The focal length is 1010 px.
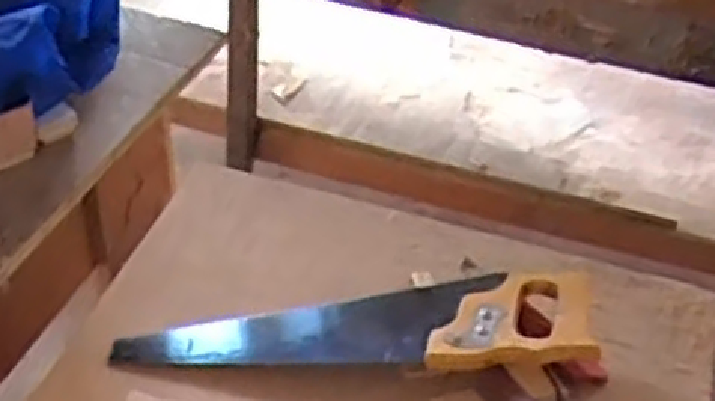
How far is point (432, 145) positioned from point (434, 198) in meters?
0.410

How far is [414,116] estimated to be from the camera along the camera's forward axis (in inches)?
90.36

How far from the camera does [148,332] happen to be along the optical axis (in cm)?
87.0

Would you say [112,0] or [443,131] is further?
[443,131]

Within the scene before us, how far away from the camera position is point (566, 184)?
2231mm

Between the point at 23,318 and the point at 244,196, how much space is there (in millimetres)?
274

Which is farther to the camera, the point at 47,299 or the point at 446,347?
the point at 47,299

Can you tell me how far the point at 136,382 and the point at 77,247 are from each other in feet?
1.119

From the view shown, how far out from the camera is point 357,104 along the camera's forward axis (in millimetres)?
2294

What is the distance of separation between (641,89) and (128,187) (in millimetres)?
1583

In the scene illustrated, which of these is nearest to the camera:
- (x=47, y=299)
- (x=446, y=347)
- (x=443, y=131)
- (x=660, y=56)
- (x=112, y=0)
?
(x=446, y=347)

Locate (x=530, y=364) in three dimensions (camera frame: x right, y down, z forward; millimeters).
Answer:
(139, 132, 822)

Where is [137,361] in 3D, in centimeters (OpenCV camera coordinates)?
(-18.8, 13.7, 85.2)

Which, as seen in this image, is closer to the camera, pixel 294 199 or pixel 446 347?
pixel 446 347

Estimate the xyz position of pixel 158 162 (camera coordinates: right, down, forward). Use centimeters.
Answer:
(-25.0, -4.8, 125.3)

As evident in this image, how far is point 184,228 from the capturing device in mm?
930

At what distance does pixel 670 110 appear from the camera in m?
2.393

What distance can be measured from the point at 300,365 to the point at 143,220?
19.16 inches

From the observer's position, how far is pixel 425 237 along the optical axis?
0.967 m

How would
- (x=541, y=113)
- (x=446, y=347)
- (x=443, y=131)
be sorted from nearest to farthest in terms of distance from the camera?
(x=446, y=347) → (x=443, y=131) → (x=541, y=113)

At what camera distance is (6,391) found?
1.607 meters

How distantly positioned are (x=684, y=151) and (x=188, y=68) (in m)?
1.525

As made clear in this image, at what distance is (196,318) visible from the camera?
87.6cm
